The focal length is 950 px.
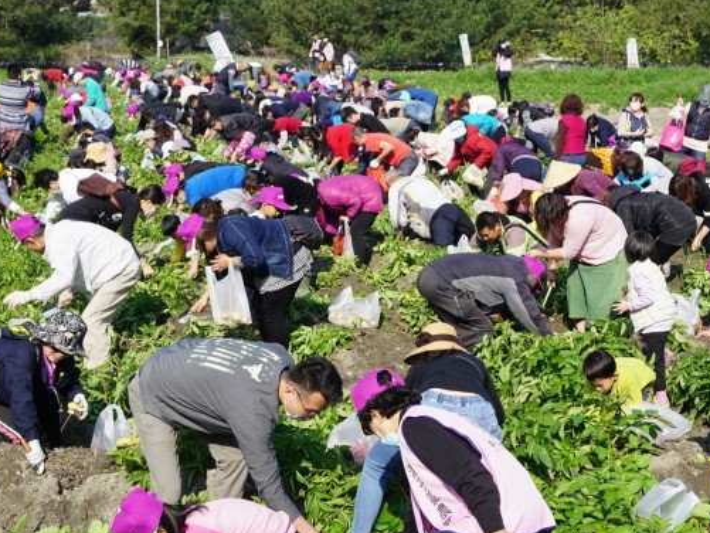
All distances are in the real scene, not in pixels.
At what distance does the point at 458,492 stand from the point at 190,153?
39.0 feet

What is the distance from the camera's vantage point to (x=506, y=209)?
1064 cm

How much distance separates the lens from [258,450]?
14.9 feet

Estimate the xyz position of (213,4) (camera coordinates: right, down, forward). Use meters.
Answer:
(-7.25, -13.40, 49.77)

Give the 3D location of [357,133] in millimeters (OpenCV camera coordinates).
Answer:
(39, -1688, 12243)

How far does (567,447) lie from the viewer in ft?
19.3

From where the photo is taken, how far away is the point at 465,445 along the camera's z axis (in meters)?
3.82

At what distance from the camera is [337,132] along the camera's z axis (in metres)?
13.2

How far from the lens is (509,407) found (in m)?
6.58

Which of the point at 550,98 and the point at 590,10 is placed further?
the point at 590,10

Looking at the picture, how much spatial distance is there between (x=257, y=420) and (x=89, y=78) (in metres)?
15.4

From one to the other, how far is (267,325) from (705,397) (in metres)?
3.41

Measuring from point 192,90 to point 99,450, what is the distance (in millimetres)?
14371

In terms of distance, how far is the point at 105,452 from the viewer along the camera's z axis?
6.27 metres

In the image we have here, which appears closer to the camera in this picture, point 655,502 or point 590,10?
point 655,502

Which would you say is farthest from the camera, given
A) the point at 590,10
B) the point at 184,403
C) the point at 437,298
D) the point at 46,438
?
the point at 590,10

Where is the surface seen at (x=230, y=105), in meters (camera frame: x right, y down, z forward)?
(-2.20, -2.84, 17.08)

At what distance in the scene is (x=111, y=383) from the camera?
7.39 meters

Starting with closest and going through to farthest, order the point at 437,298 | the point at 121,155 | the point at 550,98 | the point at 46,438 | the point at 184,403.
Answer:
the point at 184,403 < the point at 46,438 < the point at 437,298 < the point at 121,155 < the point at 550,98

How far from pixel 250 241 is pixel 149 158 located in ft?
27.2

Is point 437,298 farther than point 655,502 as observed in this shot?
Yes

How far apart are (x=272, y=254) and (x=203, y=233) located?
0.61 m

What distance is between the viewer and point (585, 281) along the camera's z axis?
808 centimetres
